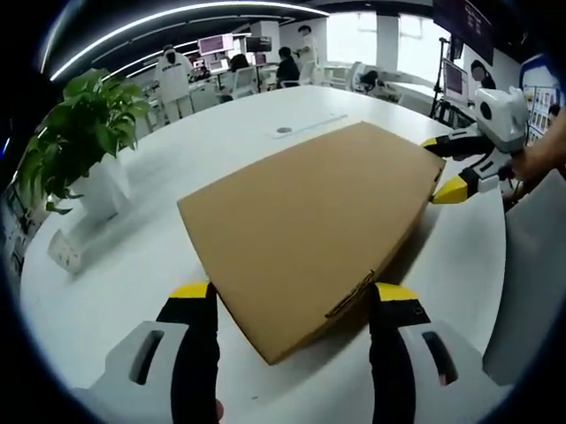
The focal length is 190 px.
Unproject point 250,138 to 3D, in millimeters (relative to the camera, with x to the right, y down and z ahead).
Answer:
(-101, -168, 450)

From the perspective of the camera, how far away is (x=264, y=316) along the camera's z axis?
0.086m

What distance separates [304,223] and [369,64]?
17.710 ft

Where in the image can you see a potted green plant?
[84, 141]

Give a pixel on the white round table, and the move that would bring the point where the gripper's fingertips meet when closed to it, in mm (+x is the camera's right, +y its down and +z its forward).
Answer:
(177, 168), offset (-264, -135, 253)

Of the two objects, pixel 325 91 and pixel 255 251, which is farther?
pixel 325 91

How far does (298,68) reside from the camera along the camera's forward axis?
102.80 inches

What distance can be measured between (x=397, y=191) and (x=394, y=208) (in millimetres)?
24

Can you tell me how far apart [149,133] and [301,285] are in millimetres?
3165

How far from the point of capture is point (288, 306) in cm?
8.9

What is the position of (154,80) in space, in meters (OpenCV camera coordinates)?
(-1.788, -1.621, 1.546)

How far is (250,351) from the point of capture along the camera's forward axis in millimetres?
136

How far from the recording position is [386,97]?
339.2cm

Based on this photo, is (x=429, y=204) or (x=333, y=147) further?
(x=429, y=204)

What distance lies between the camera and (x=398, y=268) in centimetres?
18.8

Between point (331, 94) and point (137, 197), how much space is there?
3.016 ft

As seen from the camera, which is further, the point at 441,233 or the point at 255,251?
the point at 441,233

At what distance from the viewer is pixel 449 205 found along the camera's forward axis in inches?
9.93

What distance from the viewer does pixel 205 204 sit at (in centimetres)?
14.7

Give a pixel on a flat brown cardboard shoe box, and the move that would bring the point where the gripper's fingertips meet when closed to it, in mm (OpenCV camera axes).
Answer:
[305,225], offset (13, -36, 4)
